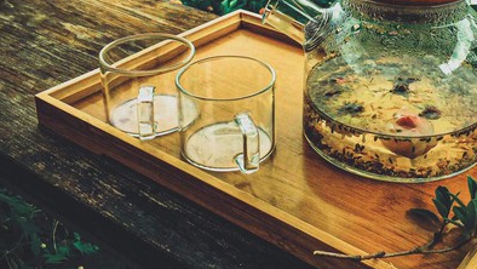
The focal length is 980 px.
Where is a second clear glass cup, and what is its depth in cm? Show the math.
Pixel: (226, 113)
Endpoints: (226, 56), (228, 171)
Span in pixels = sqrt((228 - 226)^2 + (171 - 56)^2) = 115 px
Actual span: about 8.2 cm
Depth = focal length * actual span / span in pixels = 980 * 8.2 / 115 = 69.9 cm
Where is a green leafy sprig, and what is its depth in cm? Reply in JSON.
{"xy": [457, 219], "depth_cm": 62.8}
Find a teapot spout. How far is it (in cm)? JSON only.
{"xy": [292, 13], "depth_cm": 75.6}
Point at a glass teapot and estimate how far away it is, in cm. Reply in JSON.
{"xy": [403, 68], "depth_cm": 72.9}
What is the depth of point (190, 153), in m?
0.70
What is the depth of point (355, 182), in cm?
68.2
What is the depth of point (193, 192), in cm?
67.3
